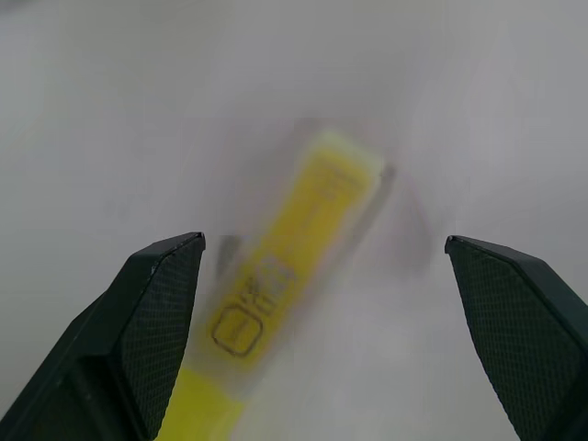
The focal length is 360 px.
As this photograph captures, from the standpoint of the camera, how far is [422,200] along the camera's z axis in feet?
0.37

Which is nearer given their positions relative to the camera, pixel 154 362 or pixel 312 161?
pixel 154 362

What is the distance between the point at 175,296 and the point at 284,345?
38 millimetres

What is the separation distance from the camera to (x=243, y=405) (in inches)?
3.93

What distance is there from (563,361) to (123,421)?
0.245ft

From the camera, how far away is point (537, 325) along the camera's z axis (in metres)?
0.06

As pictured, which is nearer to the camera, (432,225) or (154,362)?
(154,362)

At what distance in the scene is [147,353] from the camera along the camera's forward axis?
65mm

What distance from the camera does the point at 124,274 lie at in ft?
0.23

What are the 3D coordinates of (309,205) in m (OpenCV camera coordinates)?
(0.006, -0.004, 0.110)

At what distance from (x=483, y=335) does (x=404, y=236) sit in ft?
0.12

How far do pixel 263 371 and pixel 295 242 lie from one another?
38mm

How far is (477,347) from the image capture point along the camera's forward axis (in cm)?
8.4

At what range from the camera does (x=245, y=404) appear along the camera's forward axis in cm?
10.0

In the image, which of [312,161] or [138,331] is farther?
[312,161]

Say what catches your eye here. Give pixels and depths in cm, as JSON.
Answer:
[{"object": "highlighter", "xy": [284, 293], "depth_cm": 10.5}]

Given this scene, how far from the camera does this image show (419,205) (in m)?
0.11

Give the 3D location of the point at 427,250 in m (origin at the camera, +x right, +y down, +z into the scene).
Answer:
(0.042, 0.009, 0.110)
